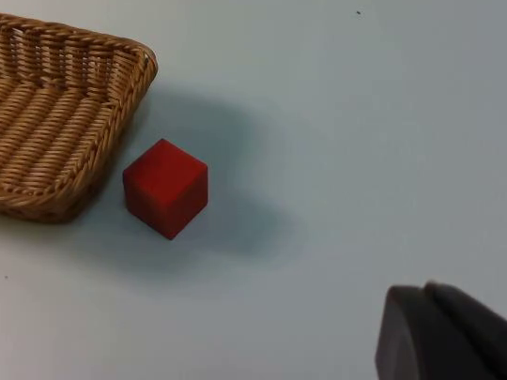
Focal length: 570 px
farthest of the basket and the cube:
The basket
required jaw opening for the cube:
69 millimetres
